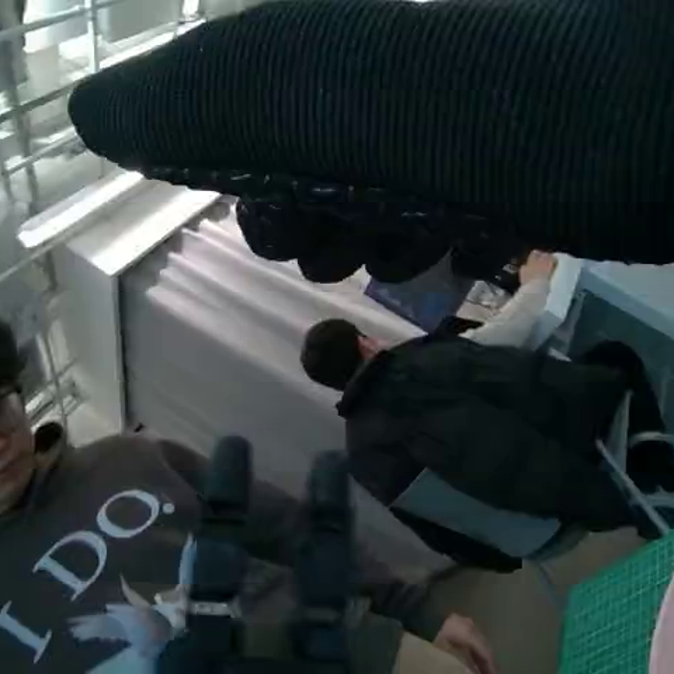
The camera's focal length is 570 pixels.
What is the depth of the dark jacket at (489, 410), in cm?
117.8
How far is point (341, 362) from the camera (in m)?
1.54
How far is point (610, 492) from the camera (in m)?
1.10
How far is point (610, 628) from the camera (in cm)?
45.0
